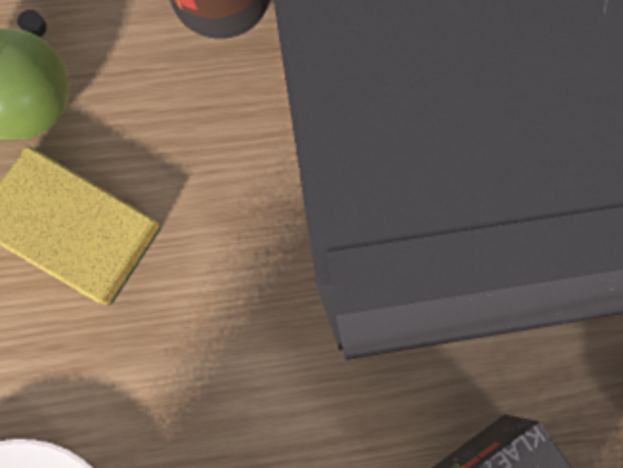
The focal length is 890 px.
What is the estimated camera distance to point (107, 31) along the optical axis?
2.281 ft

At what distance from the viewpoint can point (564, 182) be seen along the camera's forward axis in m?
0.214

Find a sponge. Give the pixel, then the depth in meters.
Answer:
(67, 226), 0.643 meters

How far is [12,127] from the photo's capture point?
63.4 cm

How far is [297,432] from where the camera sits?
64.1 centimetres

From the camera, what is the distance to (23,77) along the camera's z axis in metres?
0.622

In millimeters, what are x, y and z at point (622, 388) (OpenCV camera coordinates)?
(228, 114, 635)

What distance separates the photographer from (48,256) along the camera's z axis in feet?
2.101

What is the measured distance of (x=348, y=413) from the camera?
25.24 inches

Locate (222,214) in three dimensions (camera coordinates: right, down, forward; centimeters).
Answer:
(-6.4, -1.4, 66.9)

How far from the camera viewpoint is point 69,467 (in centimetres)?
62.5
